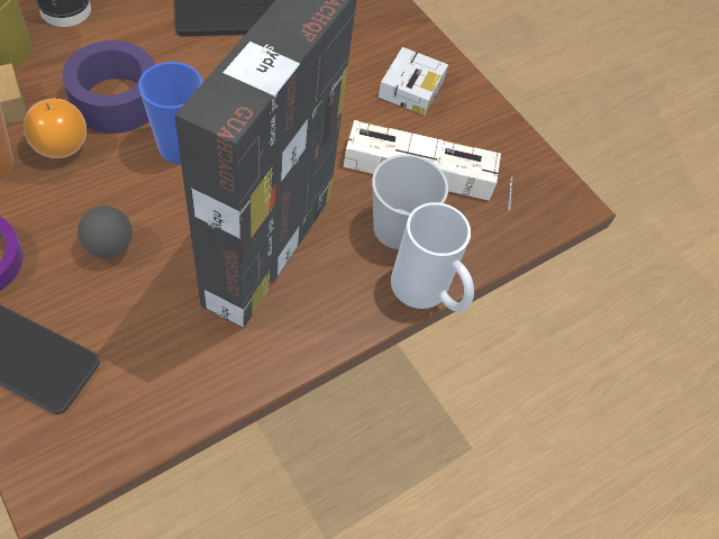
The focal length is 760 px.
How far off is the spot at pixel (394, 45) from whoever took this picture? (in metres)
~1.055m

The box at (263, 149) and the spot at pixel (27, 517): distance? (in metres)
~0.399m

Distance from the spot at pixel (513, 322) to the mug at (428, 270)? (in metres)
~0.955m

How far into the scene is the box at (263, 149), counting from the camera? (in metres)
~0.610m

